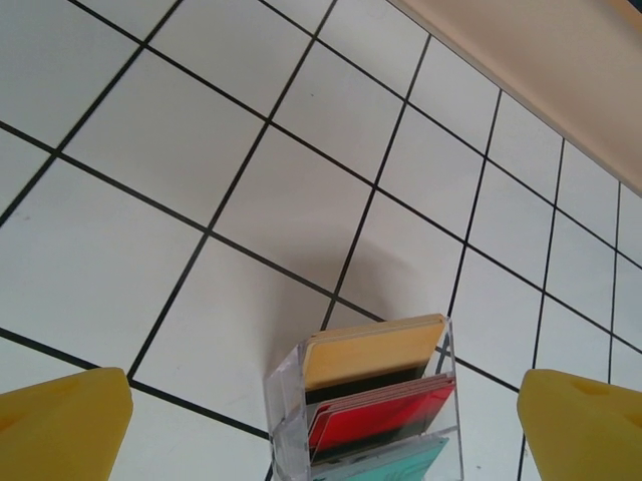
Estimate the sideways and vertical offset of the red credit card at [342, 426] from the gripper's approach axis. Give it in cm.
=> The gripper should go 1.1 cm to the right and 10.9 cm down.
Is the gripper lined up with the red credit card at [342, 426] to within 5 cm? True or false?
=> false
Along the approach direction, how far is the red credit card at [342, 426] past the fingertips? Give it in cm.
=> The red credit card at [342, 426]: 7.6 cm.
